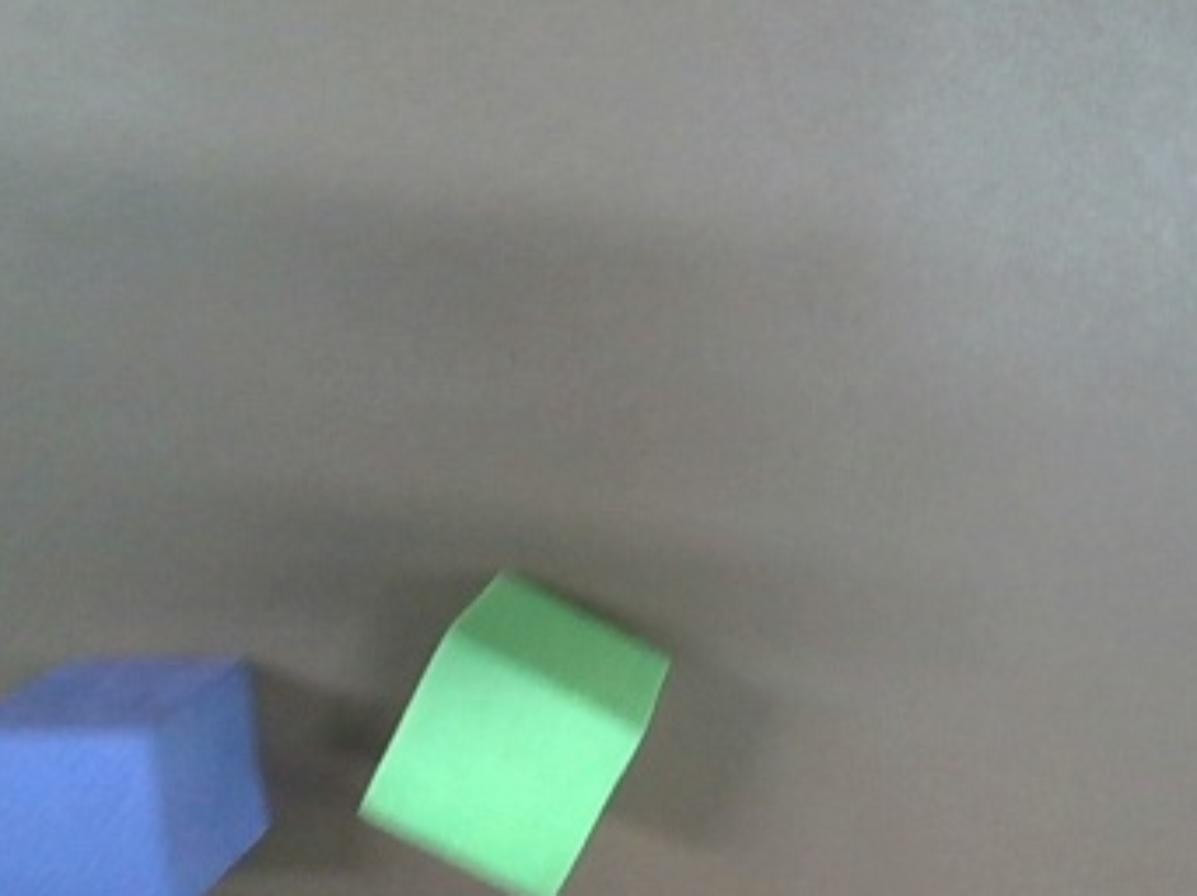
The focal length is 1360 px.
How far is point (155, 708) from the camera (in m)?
0.38
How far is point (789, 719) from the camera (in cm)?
42.6
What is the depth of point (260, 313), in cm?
39.5
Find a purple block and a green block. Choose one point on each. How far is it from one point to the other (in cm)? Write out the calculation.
Purple block: pixel (106, 792), depth ≈ 37.2 cm
Green block: pixel (519, 736), depth ≈ 36.5 cm
Difference across the image ≈ 11.7 cm
Depth difference = 37.2 − 36.5 = 0.7 cm
Distance = √(difference across the image² + depth difference²) = √(11.7² + 0.7²) = 11.7 cm
